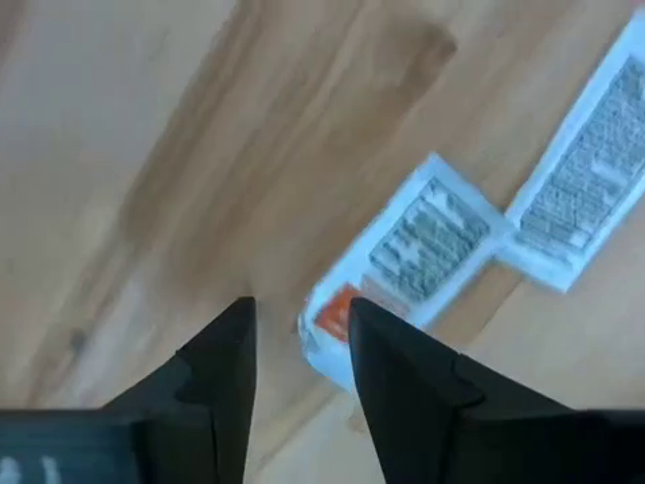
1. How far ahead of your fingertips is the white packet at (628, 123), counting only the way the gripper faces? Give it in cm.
Around 1.6 centimeters forward.
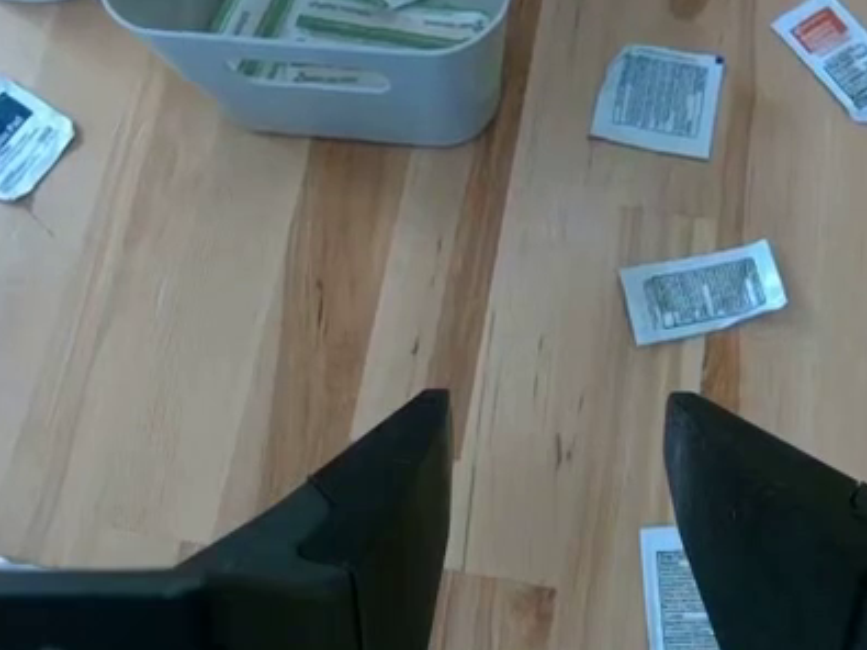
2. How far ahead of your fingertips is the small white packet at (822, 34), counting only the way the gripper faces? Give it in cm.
Around 23.8 centimeters forward.
